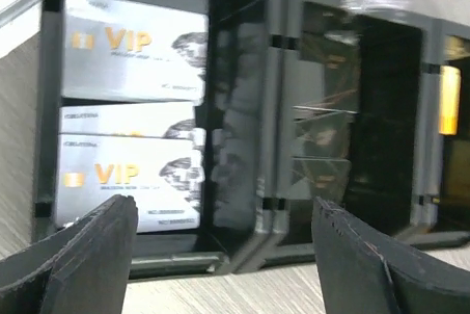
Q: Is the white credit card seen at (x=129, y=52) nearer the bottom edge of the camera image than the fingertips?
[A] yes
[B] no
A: B
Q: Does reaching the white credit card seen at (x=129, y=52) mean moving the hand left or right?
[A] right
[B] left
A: B
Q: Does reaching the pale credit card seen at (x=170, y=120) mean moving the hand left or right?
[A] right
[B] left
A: B
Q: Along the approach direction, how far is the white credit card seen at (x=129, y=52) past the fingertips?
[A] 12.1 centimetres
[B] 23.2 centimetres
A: A
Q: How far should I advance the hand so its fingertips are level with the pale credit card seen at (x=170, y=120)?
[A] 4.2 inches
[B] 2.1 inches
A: A
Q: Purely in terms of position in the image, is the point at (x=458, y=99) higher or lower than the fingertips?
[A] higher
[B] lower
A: A
